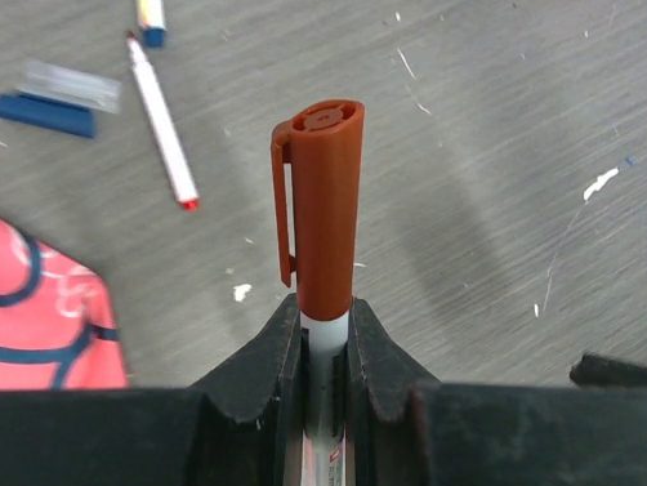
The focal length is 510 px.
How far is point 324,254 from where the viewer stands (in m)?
0.09

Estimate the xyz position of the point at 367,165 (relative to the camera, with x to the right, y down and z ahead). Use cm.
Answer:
(2.5, -4.2, 27.8)

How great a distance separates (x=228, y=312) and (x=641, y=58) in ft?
0.99

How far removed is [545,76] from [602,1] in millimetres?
62

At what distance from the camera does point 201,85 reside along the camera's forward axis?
252 millimetres

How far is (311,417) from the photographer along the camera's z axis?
115 millimetres

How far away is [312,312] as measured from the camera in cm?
10.0

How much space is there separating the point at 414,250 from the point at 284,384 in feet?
0.70

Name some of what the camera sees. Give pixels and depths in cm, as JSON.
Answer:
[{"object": "loose pen", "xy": [163, 124], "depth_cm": 24.2}, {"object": "blue cap", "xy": [43, 115], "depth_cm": 22.7}, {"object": "dark red cap", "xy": [326, 203], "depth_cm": 8.3}]

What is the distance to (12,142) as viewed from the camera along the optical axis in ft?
0.76

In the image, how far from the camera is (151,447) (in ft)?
0.11

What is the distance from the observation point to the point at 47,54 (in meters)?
0.23

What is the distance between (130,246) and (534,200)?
234mm

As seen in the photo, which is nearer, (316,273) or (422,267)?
(316,273)

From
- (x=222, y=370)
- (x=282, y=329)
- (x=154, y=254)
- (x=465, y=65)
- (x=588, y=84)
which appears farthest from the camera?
(x=588, y=84)

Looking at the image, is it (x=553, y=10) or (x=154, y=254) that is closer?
(x=154, y=254)

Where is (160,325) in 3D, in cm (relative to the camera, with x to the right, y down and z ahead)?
(-8.3, 4.2, 25.7)

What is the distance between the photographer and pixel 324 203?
83mm
